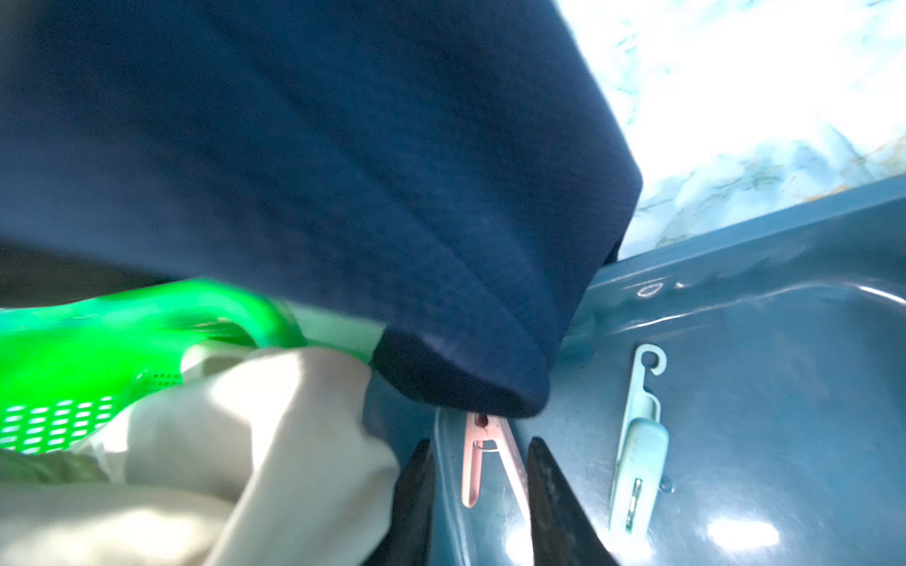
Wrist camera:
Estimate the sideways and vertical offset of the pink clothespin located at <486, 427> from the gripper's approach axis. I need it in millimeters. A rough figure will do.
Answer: right: 7 millimeters and down: 45 millimeters
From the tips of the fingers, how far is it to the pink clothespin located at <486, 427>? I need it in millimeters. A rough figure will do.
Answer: approximately 66 millimeters
